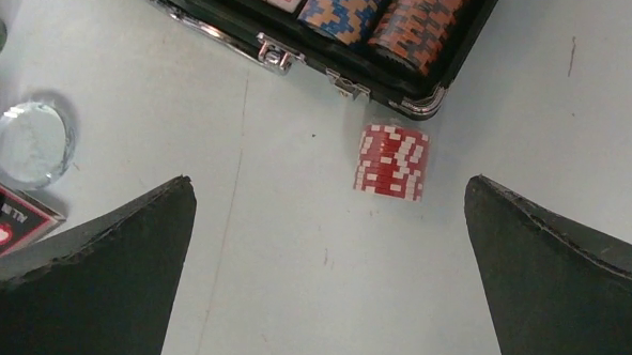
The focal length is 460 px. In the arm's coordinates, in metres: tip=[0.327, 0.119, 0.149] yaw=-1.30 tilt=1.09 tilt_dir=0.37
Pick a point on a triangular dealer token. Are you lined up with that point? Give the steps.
Triangular dealer token: at (17, 219)
Where the gripper would land if it went straight down: (371, 203)
Error right in the picture: about -0.245 m
Error up in the picture: about -0.010 m
Picture right, in the arm's axes = (cos(yaw), sin(yaw)) = (cos(-1.30), sin(-1.30)) = (0.267, -0.964)
Picture up, in the arm's axes = (-sin(yaw), cos(yaw)) = (0.964, 0.267)
Move = error right * picture right + error up * picture up = -0.245 * (0.267, -0.964) + (-0.010) * (0.964, 0.267) = (-0.075, 0.234) m
Target = tip + move = (0.327, 0.119) + (-0.075, 0.234) = (0.252, 0.353) m
Length of the move = sqrt((-0.075)^2 + 0.234^2) = 0.246 m
Lined up (within 0.02 m)? 0.246 >= 0.02, so no
